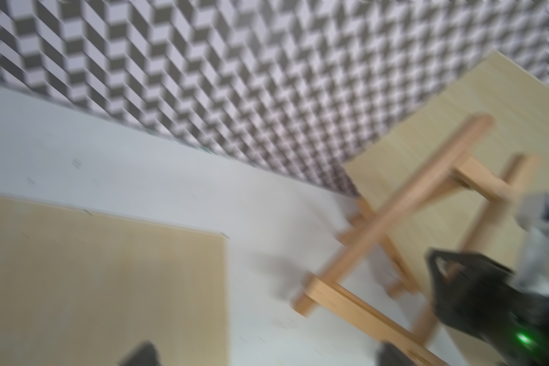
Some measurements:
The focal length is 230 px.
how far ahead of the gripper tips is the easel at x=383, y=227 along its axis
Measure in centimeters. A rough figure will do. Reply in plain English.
Counting only the direction the gripper points, the easel at x=383, y=227 is ahead of the jaw tips by 16 centimetres.

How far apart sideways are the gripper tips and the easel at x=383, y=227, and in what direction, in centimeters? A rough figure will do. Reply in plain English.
The off-center distance of the easel at x=383, y=227 from the gripper centerline is 15 centimetres to the right.

